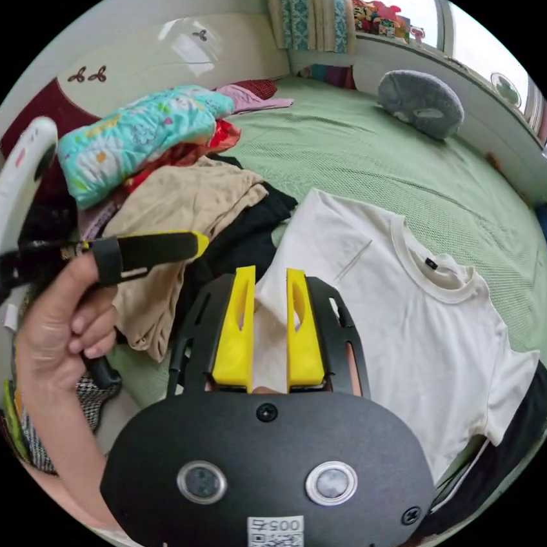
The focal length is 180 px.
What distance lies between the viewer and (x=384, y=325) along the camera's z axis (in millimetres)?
253

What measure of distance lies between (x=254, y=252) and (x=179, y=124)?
1.605ft

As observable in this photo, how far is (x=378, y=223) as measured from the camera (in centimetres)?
31.8

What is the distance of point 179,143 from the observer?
436mm

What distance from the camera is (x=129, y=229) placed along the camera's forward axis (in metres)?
0.300

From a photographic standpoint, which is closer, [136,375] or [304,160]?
[136,375]

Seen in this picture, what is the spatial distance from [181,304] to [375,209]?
408 mm

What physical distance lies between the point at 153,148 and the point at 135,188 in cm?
12.8

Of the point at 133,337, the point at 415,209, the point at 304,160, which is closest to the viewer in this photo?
the point at 133,337

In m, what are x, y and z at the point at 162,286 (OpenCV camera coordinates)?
(-0.169, 0.019, 0.244)

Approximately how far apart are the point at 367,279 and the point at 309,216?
159mm

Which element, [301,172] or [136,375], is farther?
[301,172]

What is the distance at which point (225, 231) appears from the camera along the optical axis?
300mm

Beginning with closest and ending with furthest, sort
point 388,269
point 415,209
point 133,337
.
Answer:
point 133,337
point 388,269
point 415,209

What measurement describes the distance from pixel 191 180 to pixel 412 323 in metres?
0.523

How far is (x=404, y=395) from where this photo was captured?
19.9 centimetres

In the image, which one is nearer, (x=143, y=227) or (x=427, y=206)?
(x=143, y=227)

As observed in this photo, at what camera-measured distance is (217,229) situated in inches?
11.50

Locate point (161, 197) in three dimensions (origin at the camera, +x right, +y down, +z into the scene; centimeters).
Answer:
(-25.0, -17.0, 33.7)

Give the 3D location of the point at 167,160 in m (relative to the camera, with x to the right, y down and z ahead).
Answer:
(-0.342, -0.365, 0.454)

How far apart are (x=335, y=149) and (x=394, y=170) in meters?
0.191

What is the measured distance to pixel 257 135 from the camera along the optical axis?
0.556m

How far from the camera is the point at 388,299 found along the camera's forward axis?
267 mm
